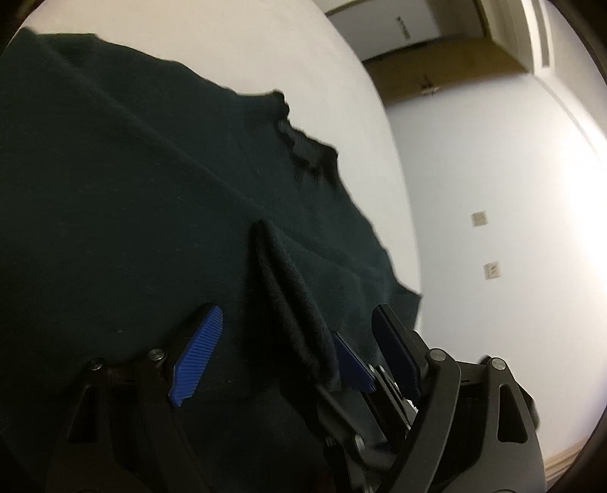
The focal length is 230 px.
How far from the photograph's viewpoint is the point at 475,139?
1.330m

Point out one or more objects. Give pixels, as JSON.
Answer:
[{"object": "dark green knit sweater", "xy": [133, 196]}, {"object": "wooden door", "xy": [436, 72]}, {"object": "white bed", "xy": [246, 49]}, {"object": "sleeve", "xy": [288, 303]}]
